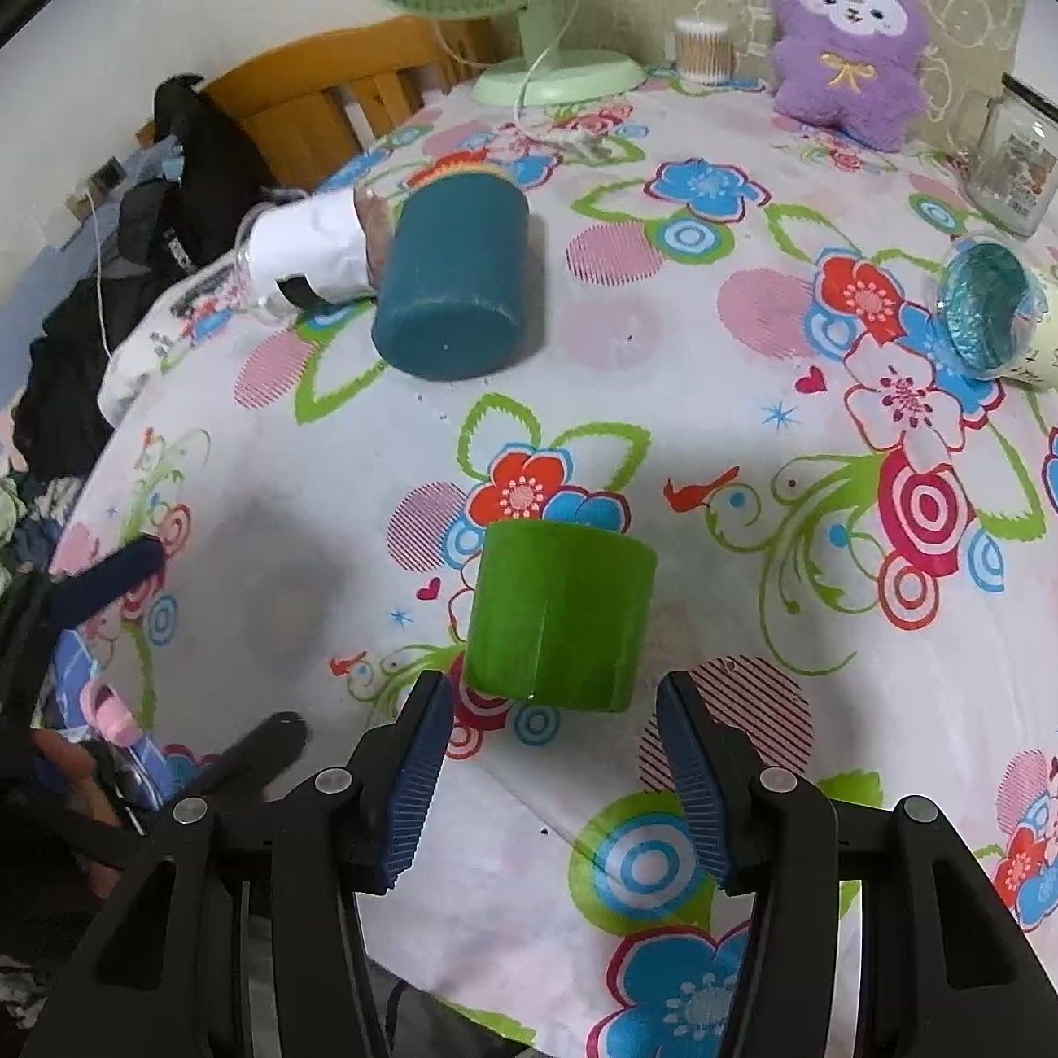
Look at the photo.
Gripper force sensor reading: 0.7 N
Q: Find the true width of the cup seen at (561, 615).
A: 1.7 in
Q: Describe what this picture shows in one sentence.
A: A gripper is poised over a table with a floral tablecloth, with a green cylindrical object between its jaws and various other items farther back.
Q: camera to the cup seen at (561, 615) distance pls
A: 4.8 in
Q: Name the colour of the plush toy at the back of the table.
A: The plush toy is purple.
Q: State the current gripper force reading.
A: 0.7 N
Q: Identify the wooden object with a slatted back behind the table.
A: It is a wooden chair.
